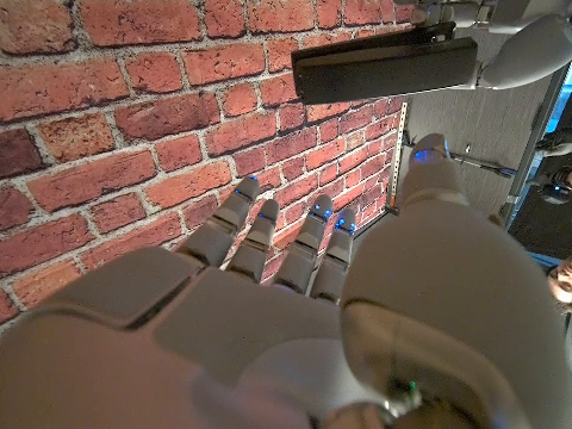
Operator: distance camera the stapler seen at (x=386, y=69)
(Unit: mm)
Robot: 218 mm.
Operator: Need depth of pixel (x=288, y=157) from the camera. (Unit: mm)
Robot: 752 mm.
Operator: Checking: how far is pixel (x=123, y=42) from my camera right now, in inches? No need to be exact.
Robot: 18 in.
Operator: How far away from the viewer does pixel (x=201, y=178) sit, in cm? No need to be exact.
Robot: 60 cm.
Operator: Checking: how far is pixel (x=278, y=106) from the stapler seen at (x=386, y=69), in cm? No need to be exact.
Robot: 50 cm.
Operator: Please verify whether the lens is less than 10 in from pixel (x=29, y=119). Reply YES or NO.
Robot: NO.
